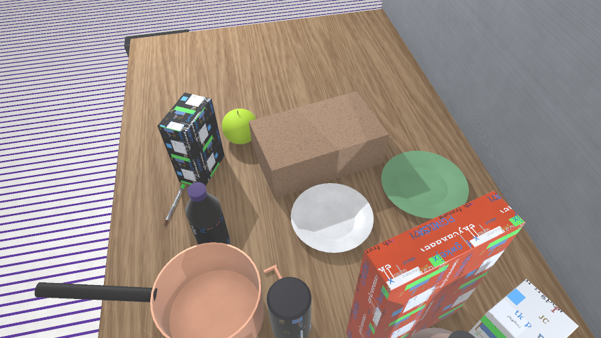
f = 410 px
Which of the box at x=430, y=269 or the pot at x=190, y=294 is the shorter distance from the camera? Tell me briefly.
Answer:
Should be the box.
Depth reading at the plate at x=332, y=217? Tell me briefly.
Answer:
Around 32.6 inches.
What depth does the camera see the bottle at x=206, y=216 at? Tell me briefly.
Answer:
Approximately 26.8 inches.
